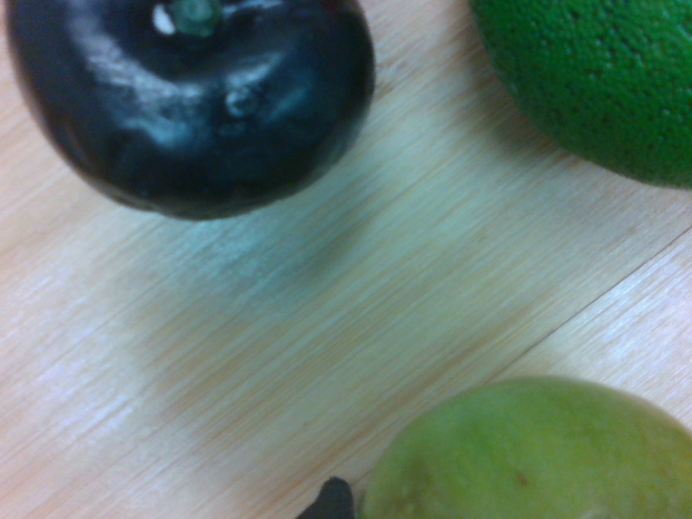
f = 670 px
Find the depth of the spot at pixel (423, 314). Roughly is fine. approx. 142 millimetres
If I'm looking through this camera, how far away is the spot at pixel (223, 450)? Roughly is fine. approx. 143 millimetres
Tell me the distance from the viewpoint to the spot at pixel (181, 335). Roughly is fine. approx. 138 millimetres
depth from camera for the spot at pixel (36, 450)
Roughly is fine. approx. 138 millimetres
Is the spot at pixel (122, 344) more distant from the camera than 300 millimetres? no
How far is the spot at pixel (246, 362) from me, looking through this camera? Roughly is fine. approx. 140 millimetres
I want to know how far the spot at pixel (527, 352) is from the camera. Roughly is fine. approx. 146 millimetres
